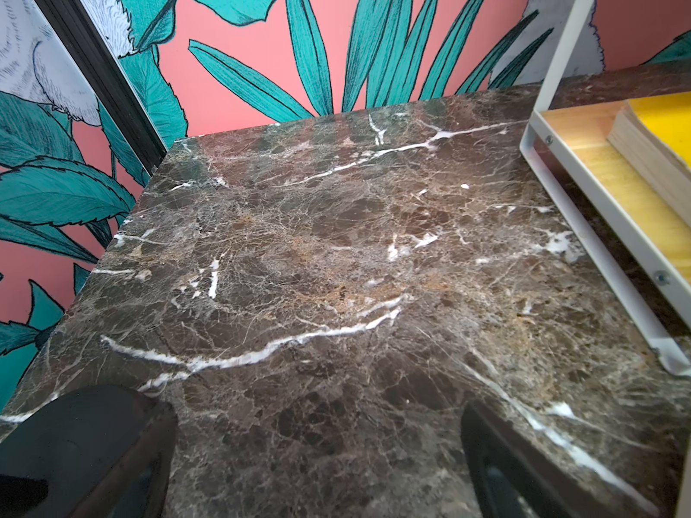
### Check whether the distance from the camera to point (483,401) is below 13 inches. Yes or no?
yes

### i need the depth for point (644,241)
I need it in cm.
17.7

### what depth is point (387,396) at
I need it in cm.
17.2

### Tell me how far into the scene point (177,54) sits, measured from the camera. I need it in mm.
334

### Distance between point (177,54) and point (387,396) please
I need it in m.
0.421

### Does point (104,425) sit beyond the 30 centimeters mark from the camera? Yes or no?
no

